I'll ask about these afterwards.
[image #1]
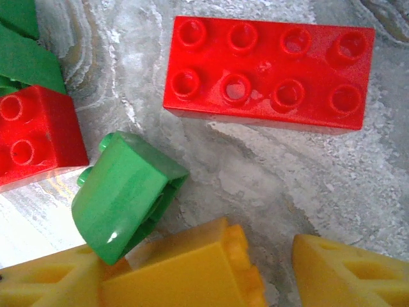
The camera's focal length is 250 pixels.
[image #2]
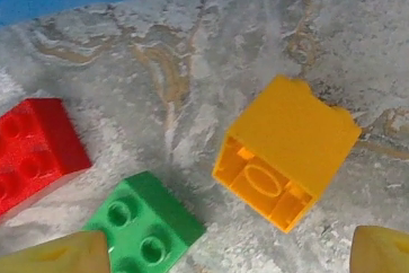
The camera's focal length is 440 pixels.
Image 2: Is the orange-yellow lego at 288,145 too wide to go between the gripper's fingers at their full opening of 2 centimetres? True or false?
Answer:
true
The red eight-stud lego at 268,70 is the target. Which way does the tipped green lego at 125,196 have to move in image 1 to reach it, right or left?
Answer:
right
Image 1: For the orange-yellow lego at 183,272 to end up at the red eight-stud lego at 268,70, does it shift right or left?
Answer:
right
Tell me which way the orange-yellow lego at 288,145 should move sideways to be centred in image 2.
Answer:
left
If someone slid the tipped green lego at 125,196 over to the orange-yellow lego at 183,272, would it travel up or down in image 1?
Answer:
down
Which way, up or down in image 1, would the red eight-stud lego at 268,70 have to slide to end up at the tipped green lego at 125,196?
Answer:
down
